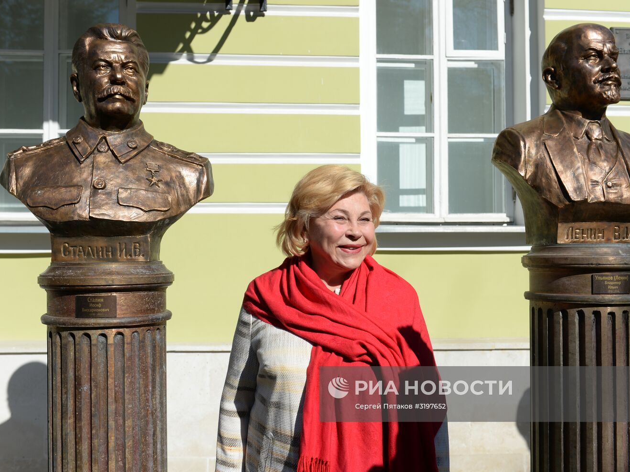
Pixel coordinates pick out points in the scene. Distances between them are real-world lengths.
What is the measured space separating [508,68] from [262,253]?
2.36 meters

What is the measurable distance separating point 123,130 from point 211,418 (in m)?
2.29

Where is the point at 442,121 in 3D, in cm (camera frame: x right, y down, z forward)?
(97, -87, 508)

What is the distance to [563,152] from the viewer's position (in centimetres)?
300

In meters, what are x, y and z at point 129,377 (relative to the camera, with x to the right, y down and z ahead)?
(-0.80, 0.61, 2.88)

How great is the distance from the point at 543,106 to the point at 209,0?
2469 millimetres

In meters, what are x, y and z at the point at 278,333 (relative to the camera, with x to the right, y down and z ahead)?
(-0.13, 0.33, 2.29)

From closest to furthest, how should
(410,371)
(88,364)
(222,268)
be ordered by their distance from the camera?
(410,371), (88,364), (222,268)

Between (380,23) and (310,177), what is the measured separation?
10.3ft

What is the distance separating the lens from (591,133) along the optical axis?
306 centimetres

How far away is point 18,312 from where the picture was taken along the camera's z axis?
447cm

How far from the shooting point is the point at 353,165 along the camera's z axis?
15.5ft

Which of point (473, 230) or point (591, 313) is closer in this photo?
point (591, 313)

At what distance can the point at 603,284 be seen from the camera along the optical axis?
294 cm

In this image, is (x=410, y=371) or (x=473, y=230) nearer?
(x=410, y=371)

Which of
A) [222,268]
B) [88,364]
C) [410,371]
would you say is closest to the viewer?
[410,371]

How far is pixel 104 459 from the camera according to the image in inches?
112

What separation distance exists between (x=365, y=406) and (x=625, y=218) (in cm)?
165

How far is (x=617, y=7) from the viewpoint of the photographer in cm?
482

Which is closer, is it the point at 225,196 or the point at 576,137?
the point at 576,137

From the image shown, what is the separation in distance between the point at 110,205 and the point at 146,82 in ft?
2.07

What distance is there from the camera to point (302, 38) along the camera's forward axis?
185 inches

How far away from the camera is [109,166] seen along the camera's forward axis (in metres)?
2.90
